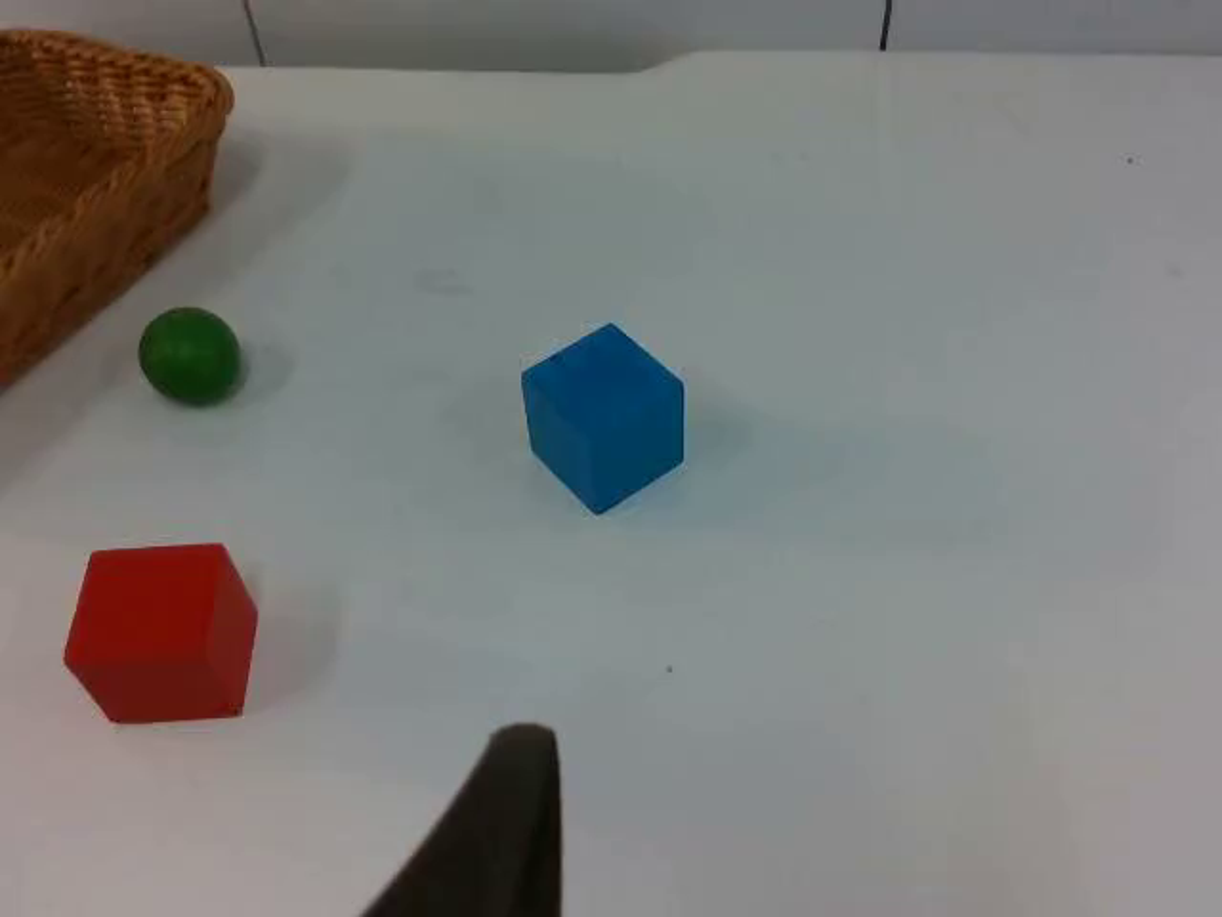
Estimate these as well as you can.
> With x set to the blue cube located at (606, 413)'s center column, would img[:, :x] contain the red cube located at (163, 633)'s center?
yes
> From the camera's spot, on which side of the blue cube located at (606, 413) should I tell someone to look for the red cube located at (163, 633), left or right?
left
